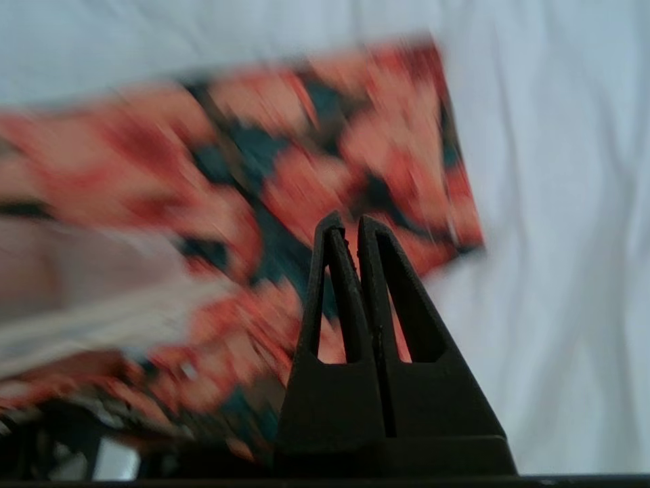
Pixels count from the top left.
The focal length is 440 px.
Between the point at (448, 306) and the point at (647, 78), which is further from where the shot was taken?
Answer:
The farther one is the point at (448, 306).
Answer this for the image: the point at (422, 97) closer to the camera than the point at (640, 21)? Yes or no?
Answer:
no
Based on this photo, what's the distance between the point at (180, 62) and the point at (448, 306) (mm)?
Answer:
It's about 281 millimeters.
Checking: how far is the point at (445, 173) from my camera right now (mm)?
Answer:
The depth is 299 millimeters.
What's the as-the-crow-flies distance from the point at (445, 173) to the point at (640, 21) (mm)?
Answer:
Straight line: 130 millimeters.
